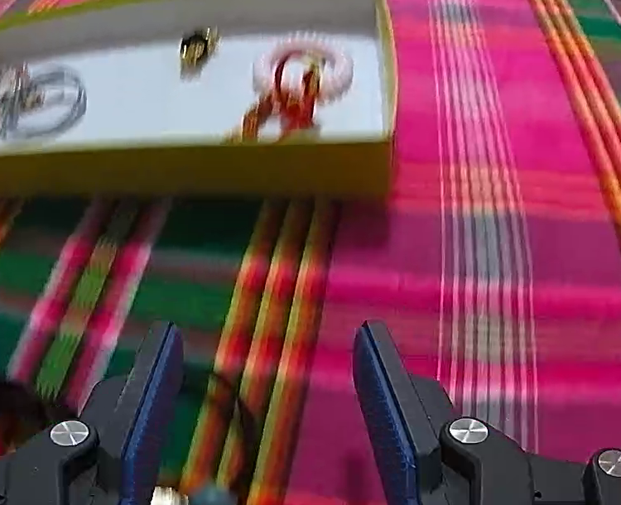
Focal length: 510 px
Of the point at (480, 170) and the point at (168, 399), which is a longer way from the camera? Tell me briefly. I think the point at (480, 170).
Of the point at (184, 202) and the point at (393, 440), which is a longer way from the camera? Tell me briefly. I think the point at (184, 202).
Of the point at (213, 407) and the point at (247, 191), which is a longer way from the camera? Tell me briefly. I think the point at (247, 191).
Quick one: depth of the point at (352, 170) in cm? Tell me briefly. The camera is 18.2 centimetres from the point at (352, 170).
